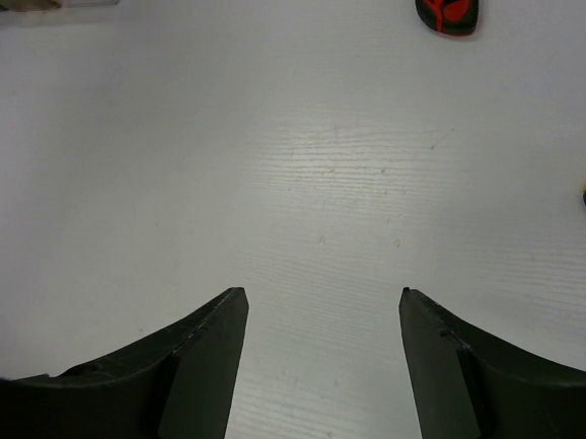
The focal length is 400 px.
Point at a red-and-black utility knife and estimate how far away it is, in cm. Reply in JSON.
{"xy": [453, 17], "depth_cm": 25.4}
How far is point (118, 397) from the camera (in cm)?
6.0
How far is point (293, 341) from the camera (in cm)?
27.7
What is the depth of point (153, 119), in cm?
34.6
